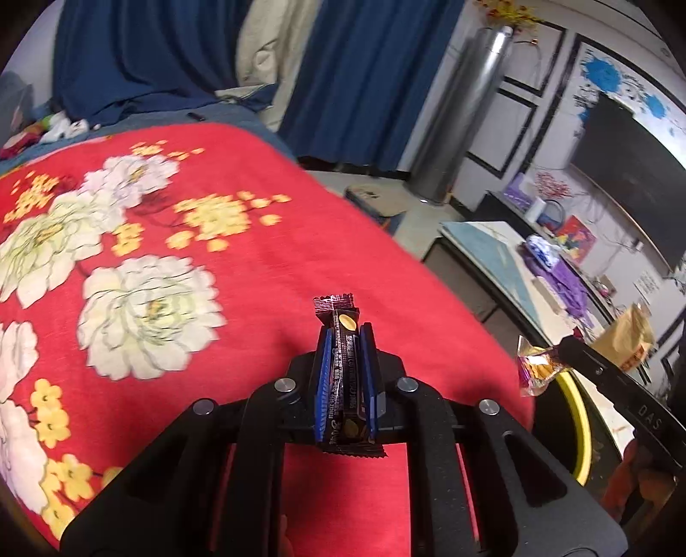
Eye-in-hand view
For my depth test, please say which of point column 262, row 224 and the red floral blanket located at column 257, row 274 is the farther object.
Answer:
Point column 262, row 224
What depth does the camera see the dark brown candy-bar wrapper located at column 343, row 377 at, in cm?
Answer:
9.8 cm
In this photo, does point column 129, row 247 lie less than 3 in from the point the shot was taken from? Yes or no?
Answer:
No
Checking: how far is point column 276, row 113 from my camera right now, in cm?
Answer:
143.1 cm
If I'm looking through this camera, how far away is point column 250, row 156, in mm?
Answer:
361 mm
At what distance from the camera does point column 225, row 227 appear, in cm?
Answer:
22.9 cm
